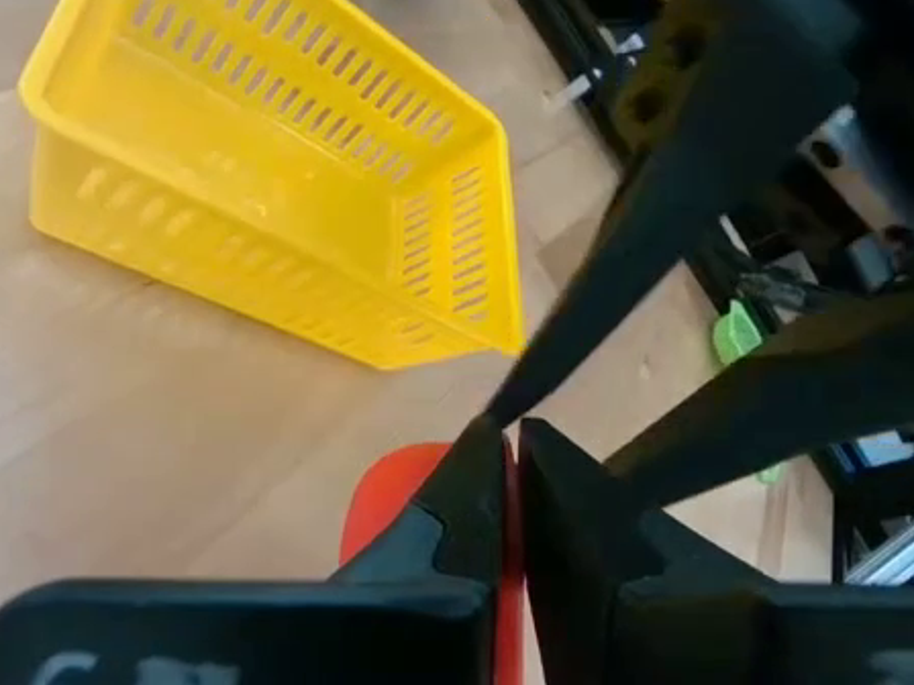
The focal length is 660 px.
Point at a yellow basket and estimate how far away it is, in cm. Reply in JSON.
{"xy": [270, 162], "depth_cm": 26.0}
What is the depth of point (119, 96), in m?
0.221
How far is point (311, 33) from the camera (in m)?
0.235
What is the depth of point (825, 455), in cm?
56.8
